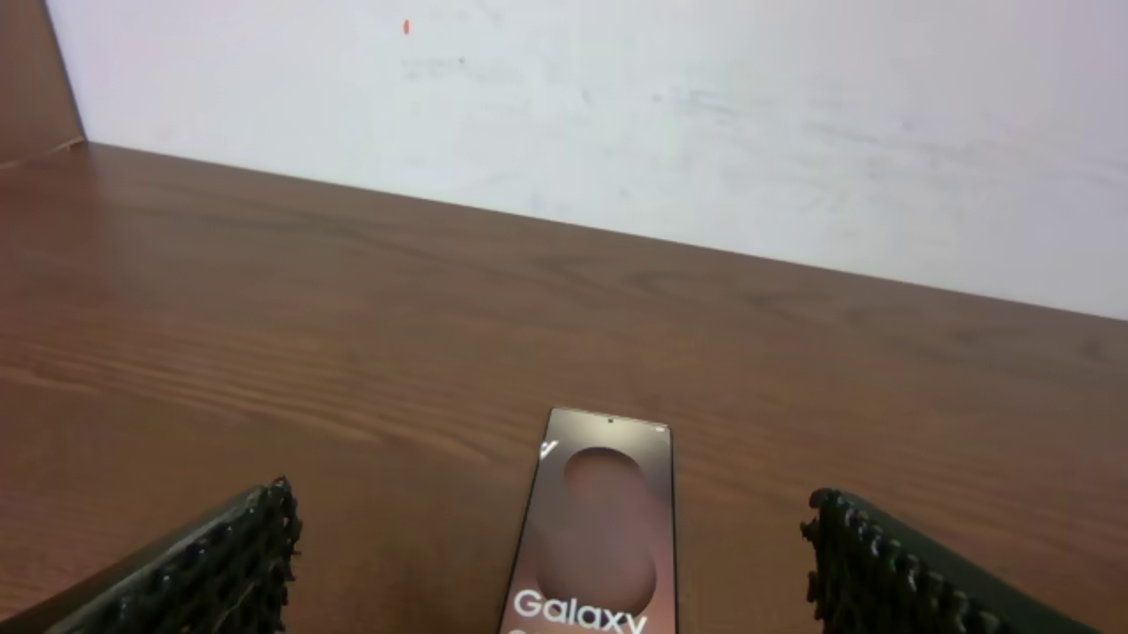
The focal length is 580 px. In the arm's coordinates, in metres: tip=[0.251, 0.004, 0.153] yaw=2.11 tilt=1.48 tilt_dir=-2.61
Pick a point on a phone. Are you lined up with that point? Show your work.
Phone: pixel (593, 578)
Where the gripper would land if lowered straight down: below the image
Gap right in the image ≈ 0.037 m
Gap up in the image ≈ 0.098 m
Image right, in the arm's axes = (cos(yaw), sin(yaw)) = (cos(2.11), sin(2.11)) = (-0.513, 0.858)
Image up, in the arm's axes = (-sin(yaw), cos(yaw)) = (-0.858, -0.513)
Move = gap right * image right + gap up * image up = 0.037 * (-0.513, 0.858) + 0.098 * (-0.858, -0.513) = (-0.103, -0.019) m
New position = tip + move = (0.251, 0.004) + (-0.103, -0.019) = (0.148, -0.015) m
Distance to move = sqrt((-0.103)^2 + (-0.019)^2) = 0.105 m
Lined up (within 0.02 m)? 0.105 >= 0.02, so no
